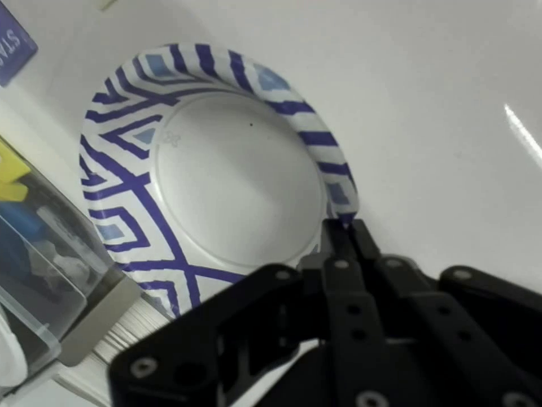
Roughly how far is pixel <418, 227> from pixel <156, 373> in the actual scene?
Approximately 9 in.

Depth-wise, which is further back, pixel <49, 156> or pixel <275, 238>?
Pixel <49, 156> is the more distant one.

In this picture, how far from the camera is pixel <131, 154>?
About 8 in from the camera.

Does pixel <418, 227> lie beyond 5 in of the camera?
Yes.

Who's closer to the camera, pixel <515, 91> or pixel <156, 373>?
Pixel <156, 373> is nearer the lens.

Now find how far pixel <49, 355> is from pixel <275, 238>.
My estimate is 8 in.

